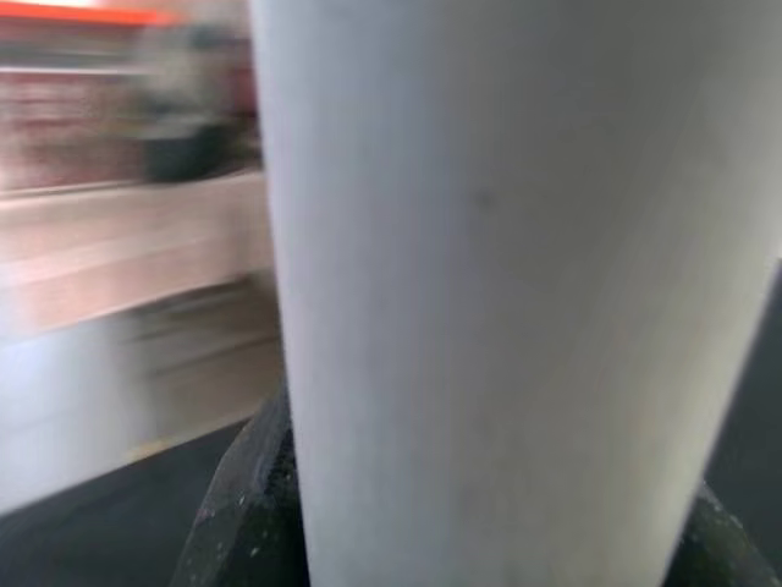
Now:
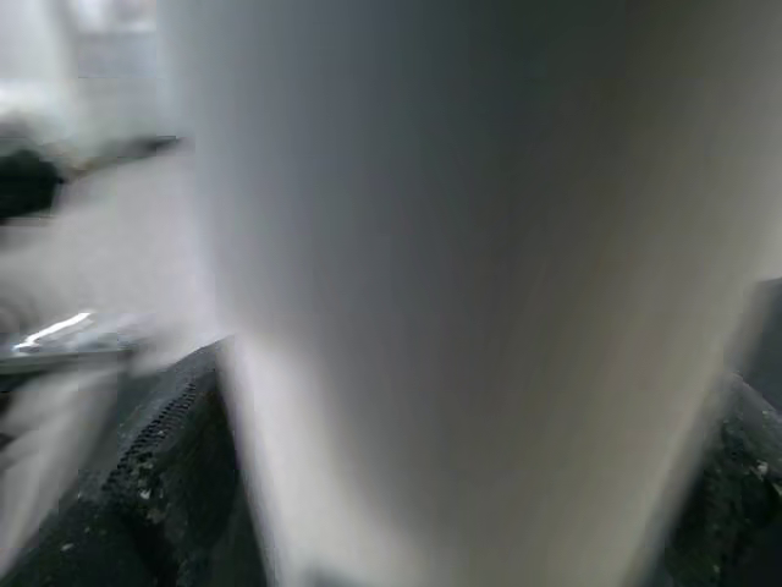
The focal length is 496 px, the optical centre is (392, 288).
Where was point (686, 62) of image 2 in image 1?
[706, 107]
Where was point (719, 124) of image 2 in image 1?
[725, 157]
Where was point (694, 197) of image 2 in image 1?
[712, 222]
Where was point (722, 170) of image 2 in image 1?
[726, 196]
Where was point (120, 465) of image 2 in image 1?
on the gripper
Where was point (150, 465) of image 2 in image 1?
on the gripper
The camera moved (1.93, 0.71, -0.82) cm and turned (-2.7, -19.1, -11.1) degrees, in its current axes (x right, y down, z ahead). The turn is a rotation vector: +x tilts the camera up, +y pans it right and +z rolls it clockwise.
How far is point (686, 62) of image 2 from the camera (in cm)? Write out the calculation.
In image 1: (706, 107)
Lens distortion: small
Corrected for the turn = (706, 107) rotated by (2.7, 19.1, 11.1) degrees = (1076, 116)
Disparity in x = 1076 - 686 = 390 px
Pixels from centre = 1076 - 392 = 684 px
Depth = (focal length × move right - pixels from centre × move ahead) / disparity = (496 × 1.93 - 684 × (-0.82)) / 390 = (957.28 - (-560.88)) / 390 = 1518.16 / 390 = 3.9 cm
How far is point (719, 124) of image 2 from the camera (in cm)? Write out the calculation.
In image 1: (725, 157)
Lens distortion: small
Corrected for the turn = (725, 157) rotated by (2.7, 19.1, 11.1) degrees = (1092, 189)
Disparity in x = 1092 - 719 = 373 px
Pixels from centre = 1092 - 392 = 700 px
Depth = (focal length × move right - pixels from centre × move ahead) / disparity = (496 × 1.93 - 700 × (-0.82)) / 373 = (957.28 - (-574)) / 373 = 1531.28 / 373 = 4.1 cm
